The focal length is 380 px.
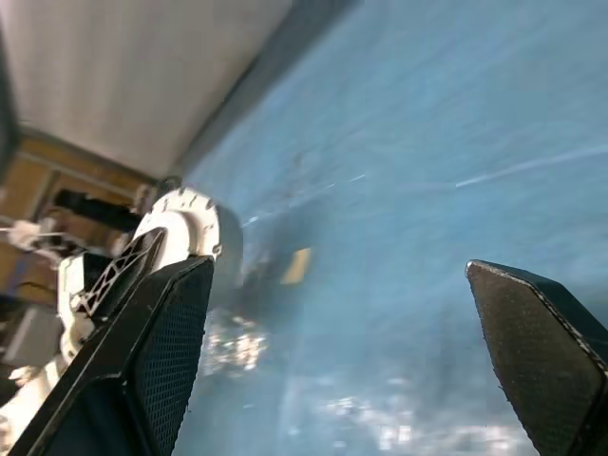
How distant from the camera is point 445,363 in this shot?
0.14 meters

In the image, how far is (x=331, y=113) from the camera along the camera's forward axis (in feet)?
1.04

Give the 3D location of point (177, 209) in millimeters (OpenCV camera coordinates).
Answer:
(-83, -14, 258)

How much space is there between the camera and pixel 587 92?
13.1cm

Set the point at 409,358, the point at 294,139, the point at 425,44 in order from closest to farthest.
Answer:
the point at 409,358
the point at 425,44
the point at 294,139

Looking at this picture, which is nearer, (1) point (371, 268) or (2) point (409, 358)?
(2) point (409, 358)

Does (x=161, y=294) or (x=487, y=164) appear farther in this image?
(x=487, y=164)

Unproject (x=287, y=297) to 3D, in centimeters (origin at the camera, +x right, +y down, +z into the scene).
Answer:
(-0.8, 4.6, 25.1)

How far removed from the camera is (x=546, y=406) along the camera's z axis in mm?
70

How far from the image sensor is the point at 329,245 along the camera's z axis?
236 mm

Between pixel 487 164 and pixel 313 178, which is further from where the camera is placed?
pixel 313 178

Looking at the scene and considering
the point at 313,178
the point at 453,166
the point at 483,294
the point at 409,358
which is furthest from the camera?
the point at 313,178

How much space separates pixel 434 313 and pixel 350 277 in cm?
6.2

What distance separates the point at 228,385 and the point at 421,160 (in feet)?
0.66

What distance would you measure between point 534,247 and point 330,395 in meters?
0.11

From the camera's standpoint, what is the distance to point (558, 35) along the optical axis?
151 millimetres

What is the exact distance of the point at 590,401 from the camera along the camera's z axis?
60mm

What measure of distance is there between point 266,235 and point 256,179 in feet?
0.38

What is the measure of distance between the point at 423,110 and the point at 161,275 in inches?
7.00

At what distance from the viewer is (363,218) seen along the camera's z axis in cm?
21.6

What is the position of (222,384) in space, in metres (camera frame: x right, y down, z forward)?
(-0.056, 0.114, 0.277)

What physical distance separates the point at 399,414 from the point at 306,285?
0.345 ft

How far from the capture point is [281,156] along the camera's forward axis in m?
0.38
